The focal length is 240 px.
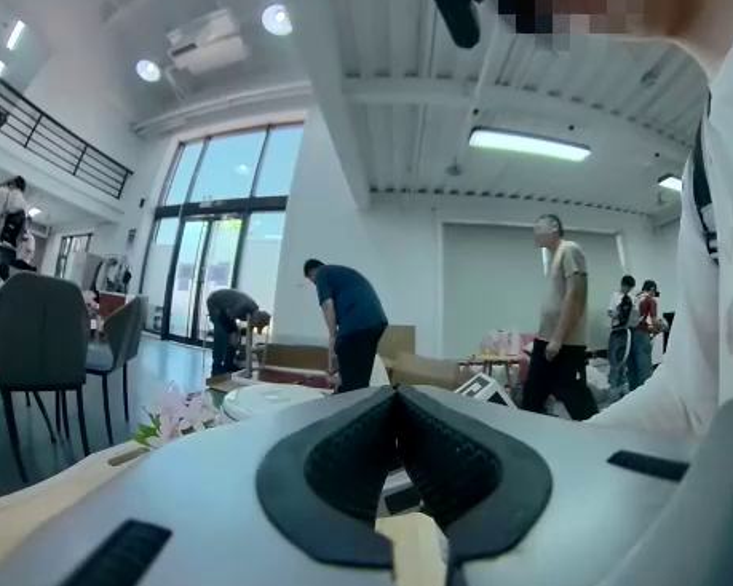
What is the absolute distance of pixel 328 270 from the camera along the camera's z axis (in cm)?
189.1

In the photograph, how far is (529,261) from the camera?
3.331m

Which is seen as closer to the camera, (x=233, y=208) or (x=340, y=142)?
(x=340, y=142)

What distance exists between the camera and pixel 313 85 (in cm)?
135.9

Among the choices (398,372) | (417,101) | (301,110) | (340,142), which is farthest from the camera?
(301,110)

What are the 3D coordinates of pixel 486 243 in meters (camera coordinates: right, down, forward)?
(1.848, -0.744, 3.400)

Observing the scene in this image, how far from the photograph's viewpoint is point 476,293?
339.5cm

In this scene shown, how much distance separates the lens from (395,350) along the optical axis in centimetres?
309.9

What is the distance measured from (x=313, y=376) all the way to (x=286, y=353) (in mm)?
428

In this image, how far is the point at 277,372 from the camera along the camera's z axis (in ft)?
8.815

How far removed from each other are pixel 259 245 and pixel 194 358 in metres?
1.940

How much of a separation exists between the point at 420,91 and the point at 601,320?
448.2 cm

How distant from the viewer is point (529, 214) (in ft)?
10.657

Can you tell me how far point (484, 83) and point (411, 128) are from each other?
2.899 feet

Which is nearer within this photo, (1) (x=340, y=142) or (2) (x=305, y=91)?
(1) (x=340, y=142)

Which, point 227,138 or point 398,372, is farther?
point 227,138

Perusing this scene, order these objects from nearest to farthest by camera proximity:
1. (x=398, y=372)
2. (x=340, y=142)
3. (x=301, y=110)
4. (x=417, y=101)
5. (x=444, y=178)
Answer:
(x=417, y=101), (x=340, y=142), (x=398, y=372), (x=444, y=178), (x=301, y=110)

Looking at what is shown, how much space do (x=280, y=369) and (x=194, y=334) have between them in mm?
2118

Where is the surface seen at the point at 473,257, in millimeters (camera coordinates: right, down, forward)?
(1620, -516, 3412)

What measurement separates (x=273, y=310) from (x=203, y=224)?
2.175 metres

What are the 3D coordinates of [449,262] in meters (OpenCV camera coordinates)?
(1.238, -0.442, 3.440)

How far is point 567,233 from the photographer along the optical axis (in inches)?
128.21

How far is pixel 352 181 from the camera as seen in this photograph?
269.9 cm
